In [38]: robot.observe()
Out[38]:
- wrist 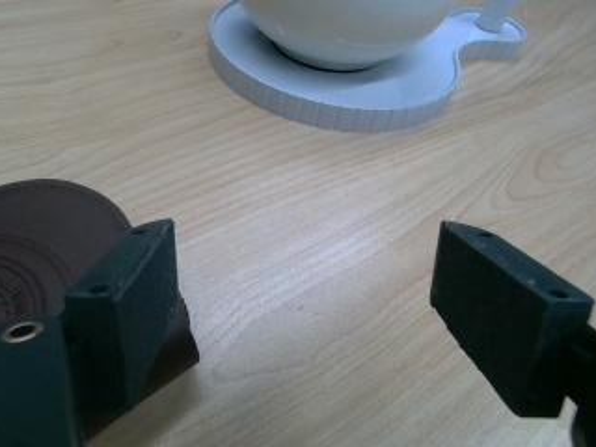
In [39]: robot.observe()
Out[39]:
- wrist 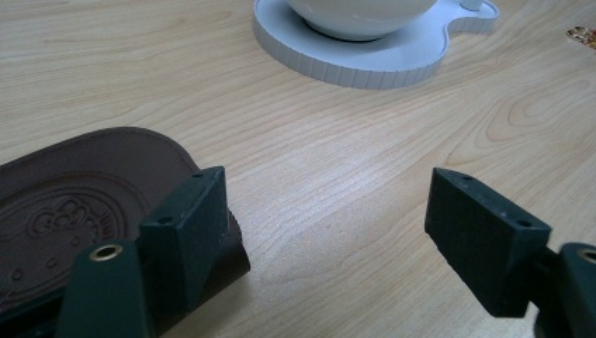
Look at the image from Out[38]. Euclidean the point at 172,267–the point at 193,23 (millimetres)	251
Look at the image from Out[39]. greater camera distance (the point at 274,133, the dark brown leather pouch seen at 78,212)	point at 274,133
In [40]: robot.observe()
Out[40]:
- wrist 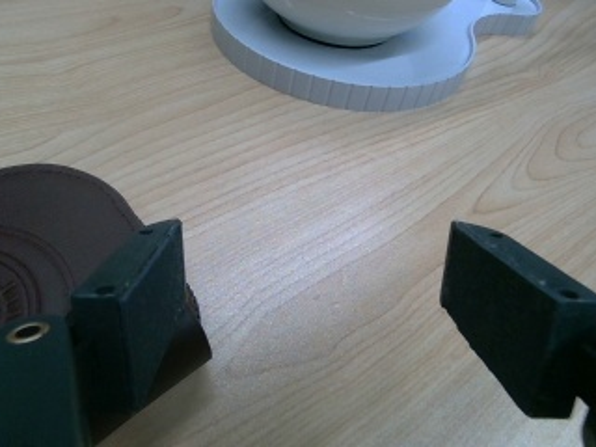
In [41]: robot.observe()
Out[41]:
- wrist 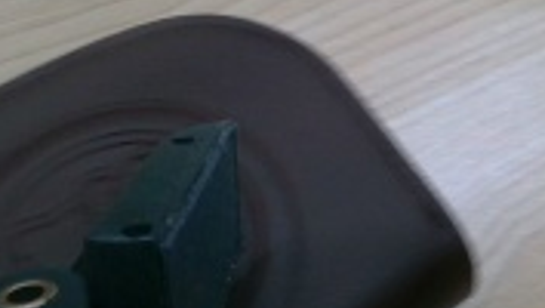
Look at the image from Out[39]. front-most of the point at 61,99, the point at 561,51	point at 61,99
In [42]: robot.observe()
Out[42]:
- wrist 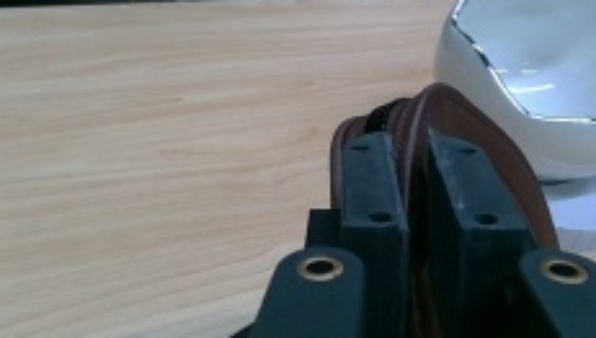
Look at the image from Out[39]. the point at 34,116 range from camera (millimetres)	168
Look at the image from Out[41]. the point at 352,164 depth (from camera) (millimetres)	127
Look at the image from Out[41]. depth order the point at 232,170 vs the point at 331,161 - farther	point at 331,161
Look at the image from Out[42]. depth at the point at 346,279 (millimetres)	70
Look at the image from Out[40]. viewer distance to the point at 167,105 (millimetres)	197
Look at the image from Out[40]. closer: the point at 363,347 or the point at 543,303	point at 543,303
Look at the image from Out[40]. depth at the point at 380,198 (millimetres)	181
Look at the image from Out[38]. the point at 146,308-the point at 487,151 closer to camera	point at 146,308
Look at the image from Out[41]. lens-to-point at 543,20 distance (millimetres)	193
